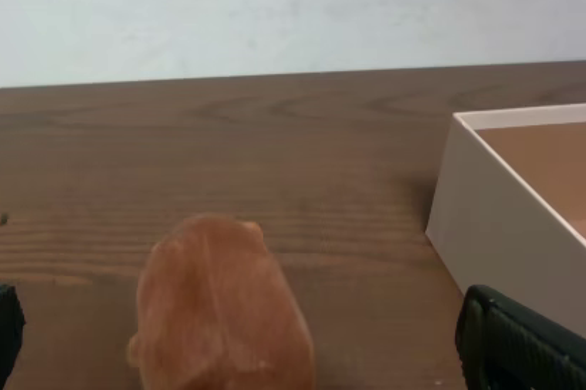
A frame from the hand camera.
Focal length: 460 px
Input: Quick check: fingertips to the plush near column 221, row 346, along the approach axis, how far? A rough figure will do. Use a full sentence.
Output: The forward distance from the fingertips along the gripper's pointing direction to the plush near column 221, row 346 is 0.07 metres.
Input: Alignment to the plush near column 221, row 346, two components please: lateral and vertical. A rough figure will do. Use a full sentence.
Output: To point right at the plush near column 221, row 346, I need to shift 0.00 metres left and 0.10 metres down.
